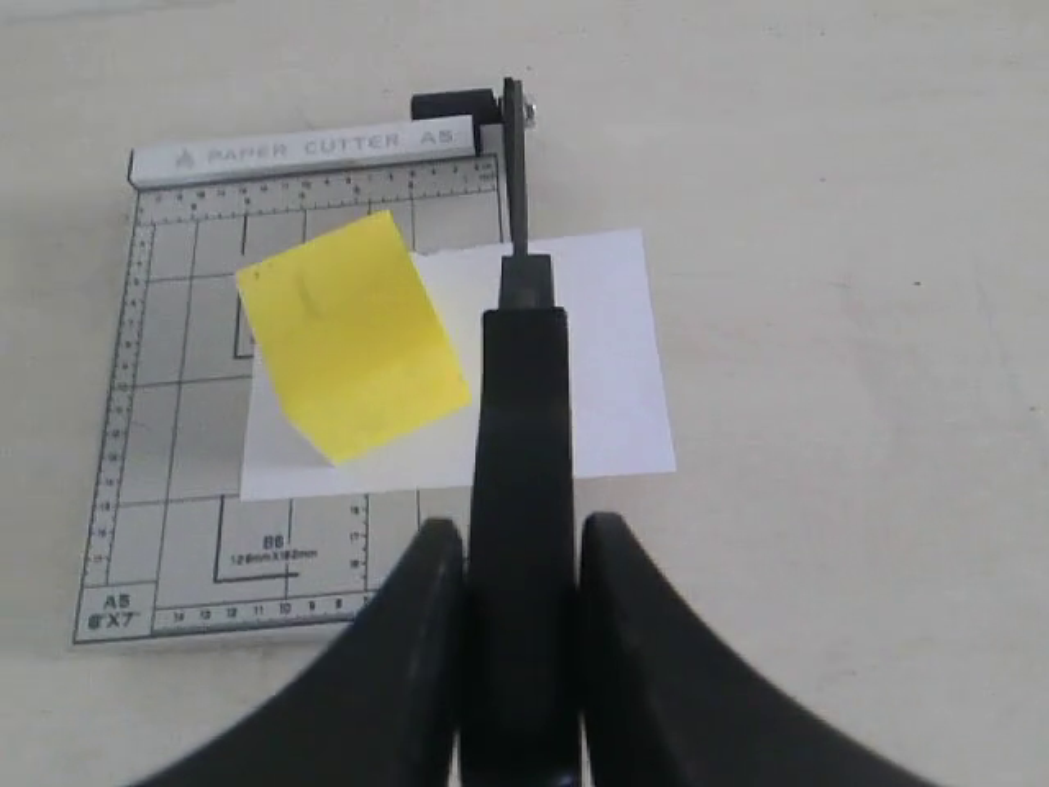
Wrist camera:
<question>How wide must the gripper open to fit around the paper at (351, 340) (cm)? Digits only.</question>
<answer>5.9</answer>
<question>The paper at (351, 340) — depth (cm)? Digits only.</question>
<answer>26.7</answer>
